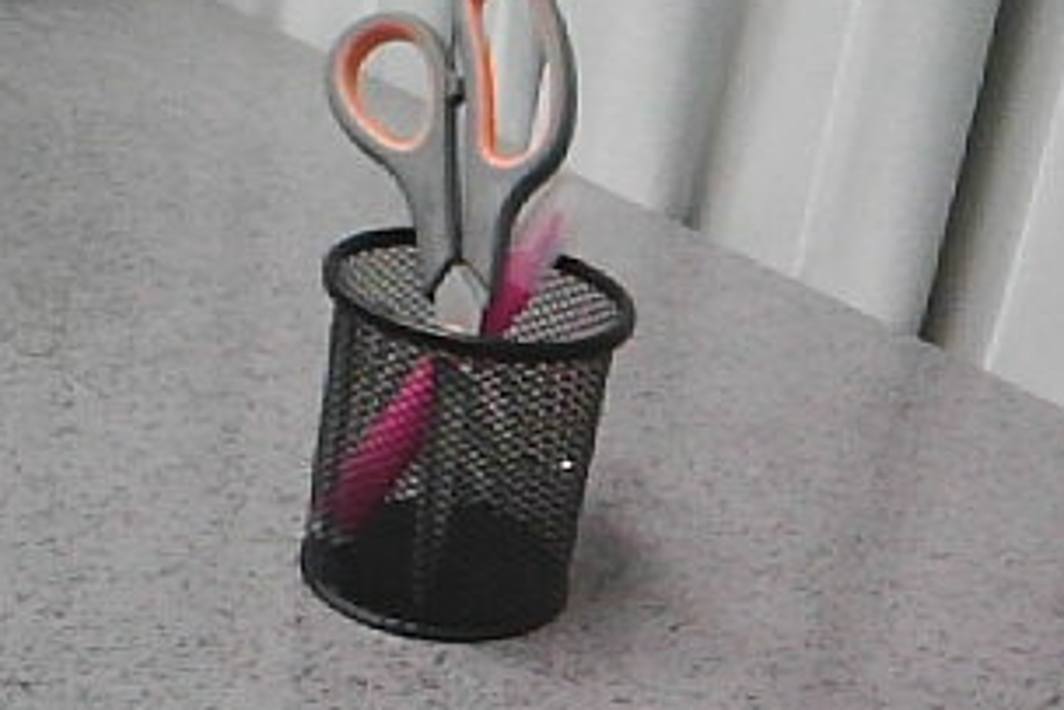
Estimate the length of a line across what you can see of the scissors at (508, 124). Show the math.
True span ~ 6.0 cm
Endpoints: (395, 181), (577, 91)
Apparent span = sqrt((577 - 395)**2 + (181 - 91)**2) = 203 px
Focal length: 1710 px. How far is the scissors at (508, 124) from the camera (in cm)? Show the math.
Depth = focal length * true span / apparent span = 1710 * 6.0 / 203 = 50.5 cm
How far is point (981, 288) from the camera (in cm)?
83.3
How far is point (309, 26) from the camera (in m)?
1.056
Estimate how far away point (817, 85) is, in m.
0.852
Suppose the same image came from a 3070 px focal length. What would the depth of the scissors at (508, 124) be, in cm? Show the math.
Depth = focal length * true span / apparent span = 3070 * 6.0 / 203 = 90.7 cm
